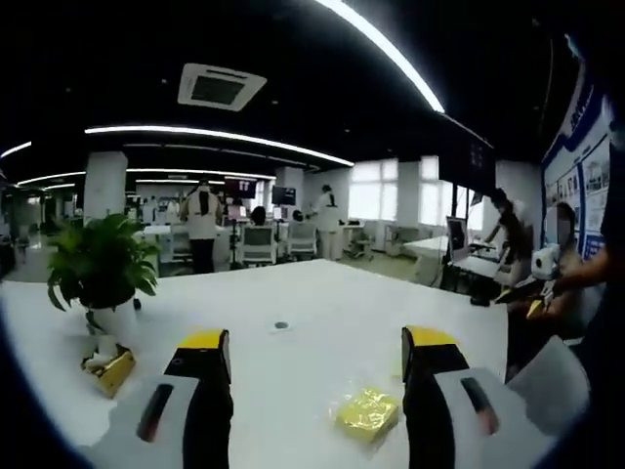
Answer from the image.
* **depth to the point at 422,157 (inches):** 176.6
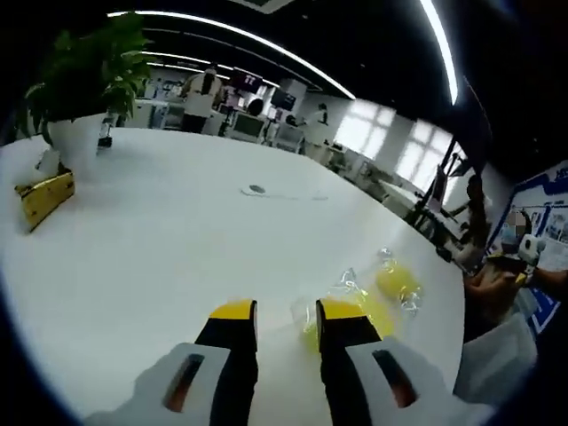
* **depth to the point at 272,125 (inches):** 137.9
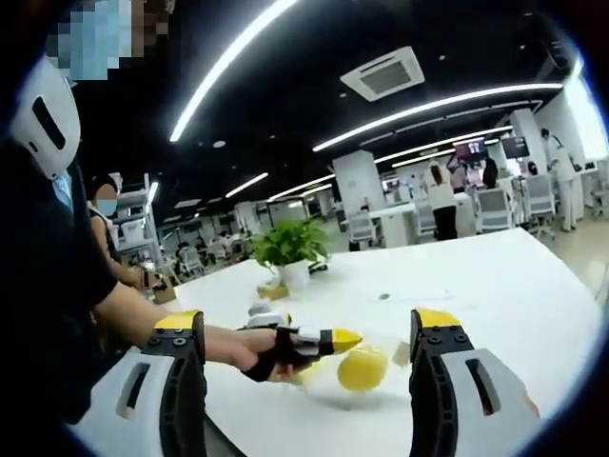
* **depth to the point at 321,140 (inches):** 165.0
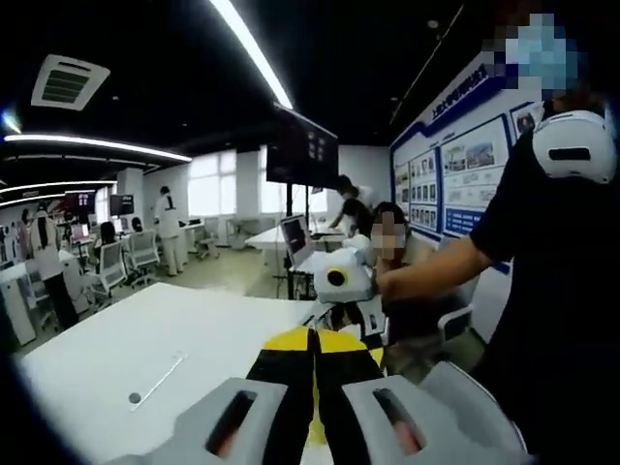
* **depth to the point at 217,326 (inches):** 24.4
